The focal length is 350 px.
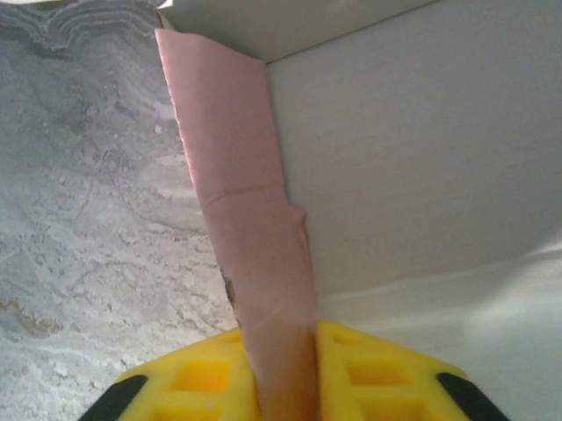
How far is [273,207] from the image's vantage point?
0.087 meters

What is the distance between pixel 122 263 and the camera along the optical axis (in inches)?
4.28

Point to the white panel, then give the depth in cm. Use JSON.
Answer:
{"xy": [413, 158], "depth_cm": 9.3}

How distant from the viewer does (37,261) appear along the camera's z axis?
0.114m

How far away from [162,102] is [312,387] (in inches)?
3.61

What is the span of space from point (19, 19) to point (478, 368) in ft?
0.583

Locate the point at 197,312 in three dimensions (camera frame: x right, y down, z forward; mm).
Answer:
(-27, 31, 105)

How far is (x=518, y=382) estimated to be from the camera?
89mm

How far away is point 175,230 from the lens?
10.6 cm

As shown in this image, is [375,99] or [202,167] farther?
[375,99]

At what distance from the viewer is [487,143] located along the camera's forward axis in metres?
0.090

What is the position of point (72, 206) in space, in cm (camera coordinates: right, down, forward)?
(-7.0, -0.1, 11.2)

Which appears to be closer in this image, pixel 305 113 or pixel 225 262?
pixel 225 262

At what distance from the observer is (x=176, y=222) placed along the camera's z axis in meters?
0.106

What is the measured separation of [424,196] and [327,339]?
4.6 cm

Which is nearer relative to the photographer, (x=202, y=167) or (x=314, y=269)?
(x=202, y=167)

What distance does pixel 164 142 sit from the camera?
0.347 ft

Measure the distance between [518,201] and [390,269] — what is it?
0.123ft
